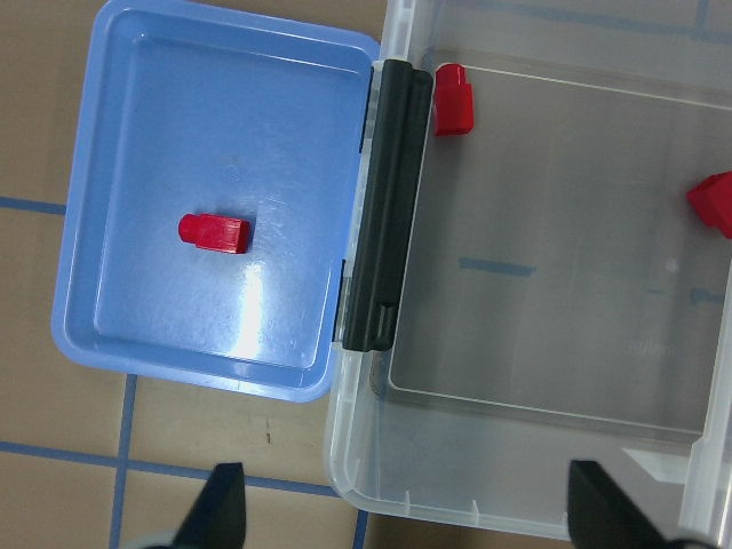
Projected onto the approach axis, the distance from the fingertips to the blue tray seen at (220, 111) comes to 35 centimetres.
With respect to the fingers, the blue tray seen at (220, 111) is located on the left.
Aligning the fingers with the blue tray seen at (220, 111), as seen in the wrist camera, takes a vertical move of 18 centimetres up.
